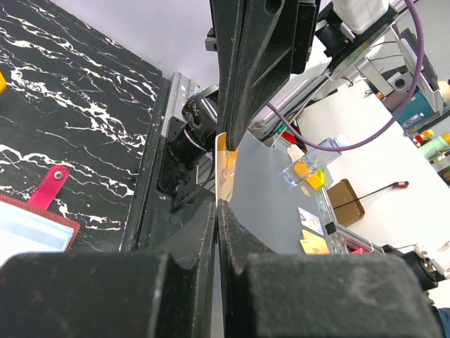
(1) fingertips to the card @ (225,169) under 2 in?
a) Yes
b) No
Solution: a)
